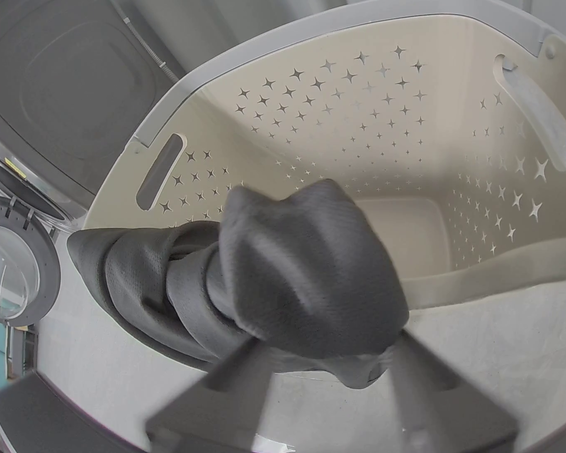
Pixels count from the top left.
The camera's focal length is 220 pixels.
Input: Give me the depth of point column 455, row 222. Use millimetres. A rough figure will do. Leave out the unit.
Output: 273
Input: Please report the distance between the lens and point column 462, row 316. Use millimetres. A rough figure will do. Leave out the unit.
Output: 261
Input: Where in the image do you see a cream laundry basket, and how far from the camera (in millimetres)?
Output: column 442, row 135, 219 mm
